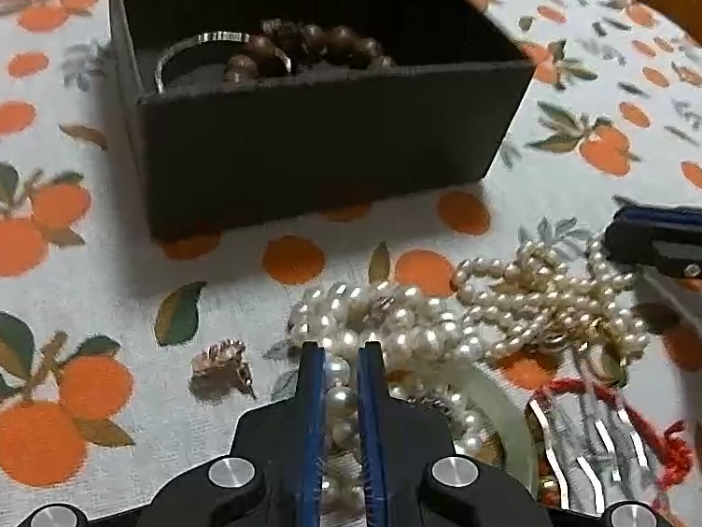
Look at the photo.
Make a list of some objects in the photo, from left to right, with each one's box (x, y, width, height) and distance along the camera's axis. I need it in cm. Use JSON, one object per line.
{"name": "small brown hair clip", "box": [190, 339, 65, 59], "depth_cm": 15.1}
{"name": "brown bead bracelet", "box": [223, 19, 171, 64], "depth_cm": 23.7}
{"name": "red string bracelet", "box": [543, 377, 151, 114], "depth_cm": 15.1}

